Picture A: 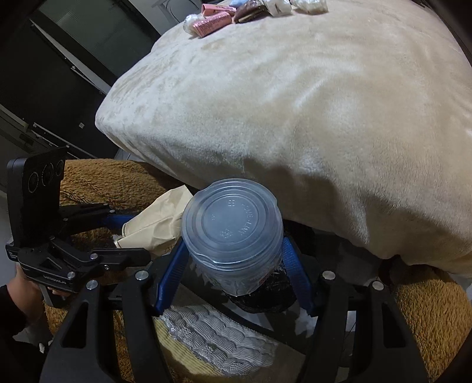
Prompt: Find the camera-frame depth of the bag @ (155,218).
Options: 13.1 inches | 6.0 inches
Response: 6.0 inches

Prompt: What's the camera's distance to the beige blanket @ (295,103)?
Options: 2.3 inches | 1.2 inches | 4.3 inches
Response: 4.3 inches

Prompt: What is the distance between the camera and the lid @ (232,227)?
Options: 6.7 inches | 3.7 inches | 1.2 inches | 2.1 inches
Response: 3.7 inches

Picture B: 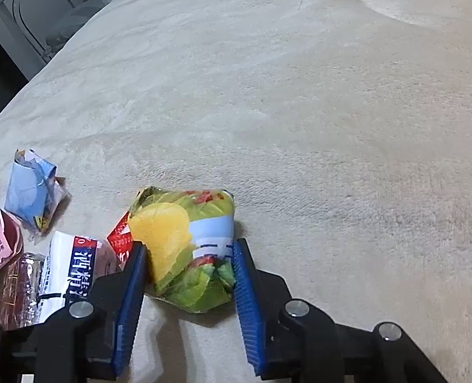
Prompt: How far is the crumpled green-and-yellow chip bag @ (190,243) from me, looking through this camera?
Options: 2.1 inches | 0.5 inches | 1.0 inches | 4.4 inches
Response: 4.4 inches

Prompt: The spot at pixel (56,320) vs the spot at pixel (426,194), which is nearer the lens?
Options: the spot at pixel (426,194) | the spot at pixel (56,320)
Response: the spot at pixel (56,320)

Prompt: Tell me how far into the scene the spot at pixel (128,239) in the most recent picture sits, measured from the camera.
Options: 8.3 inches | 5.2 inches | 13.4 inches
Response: 5.2 inches

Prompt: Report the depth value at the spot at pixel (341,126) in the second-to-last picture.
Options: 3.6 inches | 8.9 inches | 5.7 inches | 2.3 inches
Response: 3.6 inches

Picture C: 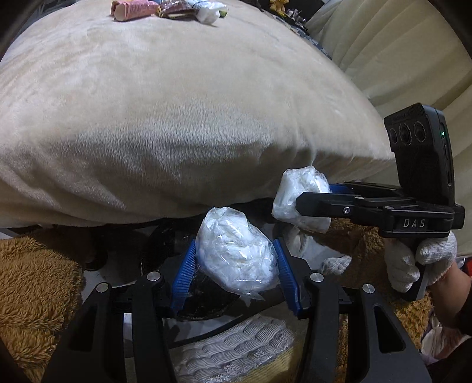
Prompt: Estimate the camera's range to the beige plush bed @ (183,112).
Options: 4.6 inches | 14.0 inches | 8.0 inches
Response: 4.6 inches

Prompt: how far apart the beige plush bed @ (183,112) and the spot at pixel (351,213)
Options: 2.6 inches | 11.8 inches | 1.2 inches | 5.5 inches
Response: 5.5 inches

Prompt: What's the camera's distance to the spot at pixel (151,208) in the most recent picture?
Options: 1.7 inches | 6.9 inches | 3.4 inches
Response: 6.9 inches

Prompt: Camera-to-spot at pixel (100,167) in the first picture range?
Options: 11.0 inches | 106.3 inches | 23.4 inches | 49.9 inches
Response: 11.0 inches

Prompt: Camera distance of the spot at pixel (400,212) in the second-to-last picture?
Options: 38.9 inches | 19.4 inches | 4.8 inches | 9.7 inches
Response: 4.8 inches

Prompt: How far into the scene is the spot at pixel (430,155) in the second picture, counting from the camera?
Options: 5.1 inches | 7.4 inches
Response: 5.1 inches

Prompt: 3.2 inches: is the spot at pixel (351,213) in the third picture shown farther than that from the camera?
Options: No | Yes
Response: Yes

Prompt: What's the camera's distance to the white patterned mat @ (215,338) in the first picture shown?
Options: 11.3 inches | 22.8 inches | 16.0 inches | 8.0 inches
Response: 11.3 inches

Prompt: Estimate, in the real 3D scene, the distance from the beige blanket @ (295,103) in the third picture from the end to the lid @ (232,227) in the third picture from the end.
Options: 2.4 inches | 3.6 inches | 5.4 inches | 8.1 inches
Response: 3.6 inches

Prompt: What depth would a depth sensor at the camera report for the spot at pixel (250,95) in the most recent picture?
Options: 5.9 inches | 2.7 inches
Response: 5.9 inches

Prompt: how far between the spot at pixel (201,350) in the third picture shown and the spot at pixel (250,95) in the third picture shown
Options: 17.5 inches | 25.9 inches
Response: 17.5 inches

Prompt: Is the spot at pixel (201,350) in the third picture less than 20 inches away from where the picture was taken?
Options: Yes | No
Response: Yes

